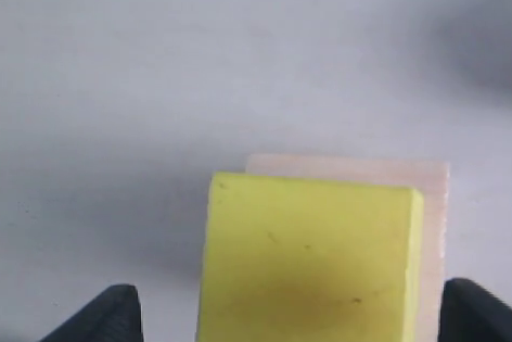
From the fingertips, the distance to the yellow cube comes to 1.2 inches.
